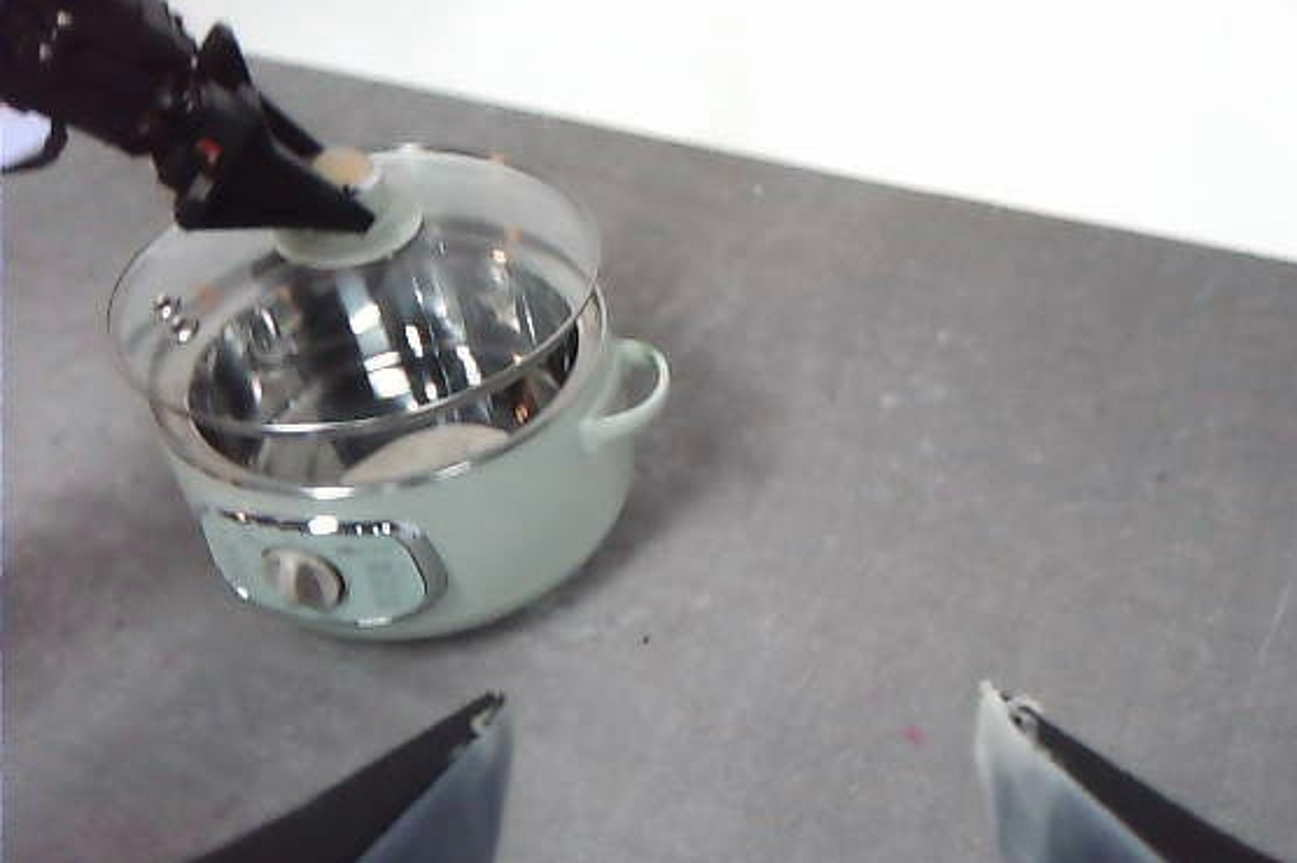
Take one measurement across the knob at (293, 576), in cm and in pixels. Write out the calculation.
Actual span ≈ 3.7 cm
Opposite edges: (265, 569), (344, 589)
Span in pixels = √((344 − 265)² + (589 − 569)²) = 81 px
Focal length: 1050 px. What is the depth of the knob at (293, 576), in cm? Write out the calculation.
Depth = focal length × actual span ÷ span in pixels = 1050 × 3.7 ÷ 81 = 48.0 cm
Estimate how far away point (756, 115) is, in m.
0.91
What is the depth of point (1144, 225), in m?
0.85
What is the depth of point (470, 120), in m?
0.97
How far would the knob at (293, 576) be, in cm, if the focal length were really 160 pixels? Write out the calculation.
Depth = focal length × actual span ÷ span in pixels = 160 × 3.7 ÷ 81 = 7.3 cm
